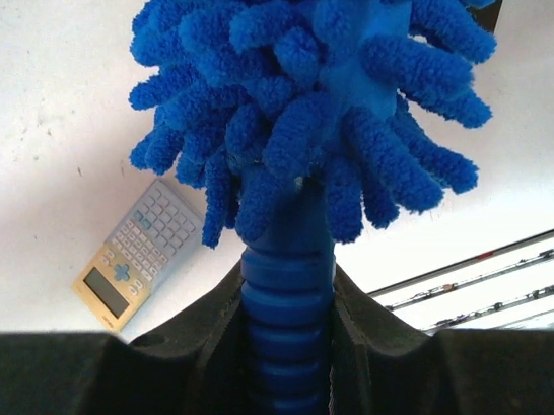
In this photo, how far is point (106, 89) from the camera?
464 millimetres

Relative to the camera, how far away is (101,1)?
471 millimetres

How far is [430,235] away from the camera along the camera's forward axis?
367mm

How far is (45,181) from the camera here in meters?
0.480

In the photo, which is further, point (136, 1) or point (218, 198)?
point (136, 1)

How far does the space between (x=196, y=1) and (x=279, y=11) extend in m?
0.024

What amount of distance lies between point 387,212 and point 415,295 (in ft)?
0.992

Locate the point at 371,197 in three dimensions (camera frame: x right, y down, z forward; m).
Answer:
(0.023, -0.002, 0.096)

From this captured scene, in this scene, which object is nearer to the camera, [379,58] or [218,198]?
[379,58]

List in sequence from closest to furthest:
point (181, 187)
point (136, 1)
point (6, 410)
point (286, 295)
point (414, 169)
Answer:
point (6, 410)
point (414, 169)
point (286, 295)
point (181, 187)
point (136, 1)

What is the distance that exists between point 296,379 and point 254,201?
0.048 m

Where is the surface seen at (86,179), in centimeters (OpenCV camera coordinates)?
(-21.8, -3.2, 46.5)

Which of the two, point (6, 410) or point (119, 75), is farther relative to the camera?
point (119, 75)

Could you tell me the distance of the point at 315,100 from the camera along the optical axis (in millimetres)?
86

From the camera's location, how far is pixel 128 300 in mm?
428

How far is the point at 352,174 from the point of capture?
91 mm

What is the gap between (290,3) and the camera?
8.4 centimetres

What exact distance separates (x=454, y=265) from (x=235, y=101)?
32.9 cm

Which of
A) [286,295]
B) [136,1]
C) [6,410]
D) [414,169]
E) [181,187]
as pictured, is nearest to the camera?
[6,410]

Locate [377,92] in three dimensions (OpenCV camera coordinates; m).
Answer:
(0.023, -0.026, 0.091)

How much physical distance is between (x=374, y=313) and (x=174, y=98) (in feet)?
0.225

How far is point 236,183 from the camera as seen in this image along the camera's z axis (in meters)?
0.106

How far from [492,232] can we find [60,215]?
1.524 ft
